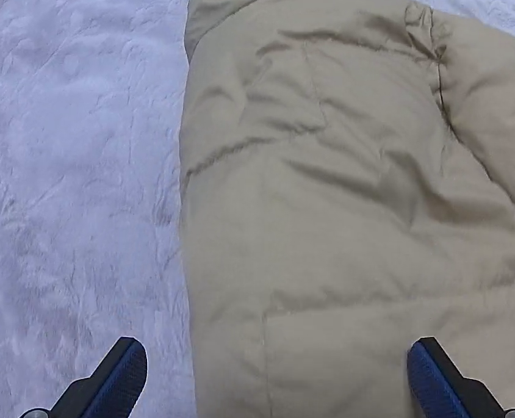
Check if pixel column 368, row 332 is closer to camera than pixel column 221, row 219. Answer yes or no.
Yes
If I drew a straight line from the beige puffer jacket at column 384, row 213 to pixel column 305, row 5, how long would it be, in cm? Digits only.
12.6
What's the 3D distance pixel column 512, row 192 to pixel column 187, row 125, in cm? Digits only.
16.4
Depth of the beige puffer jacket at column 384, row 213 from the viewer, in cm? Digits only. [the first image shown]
14.5
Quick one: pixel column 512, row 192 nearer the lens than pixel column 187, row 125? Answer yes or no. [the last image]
Yes
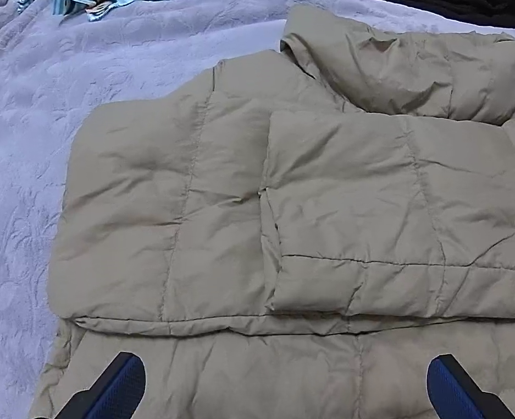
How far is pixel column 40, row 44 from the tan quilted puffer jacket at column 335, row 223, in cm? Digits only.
52.7
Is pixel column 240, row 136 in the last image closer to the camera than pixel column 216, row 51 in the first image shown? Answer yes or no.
No
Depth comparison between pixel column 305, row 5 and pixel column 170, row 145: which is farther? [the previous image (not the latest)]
pixel column 170, row 145
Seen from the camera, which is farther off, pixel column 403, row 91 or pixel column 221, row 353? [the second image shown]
pixel column 403, row 91
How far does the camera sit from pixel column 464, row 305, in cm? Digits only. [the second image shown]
16.6
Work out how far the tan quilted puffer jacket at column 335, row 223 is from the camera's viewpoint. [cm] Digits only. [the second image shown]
18.8
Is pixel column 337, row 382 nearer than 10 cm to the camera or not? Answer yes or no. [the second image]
No
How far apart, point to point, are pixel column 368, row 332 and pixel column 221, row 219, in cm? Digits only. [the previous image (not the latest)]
7.5
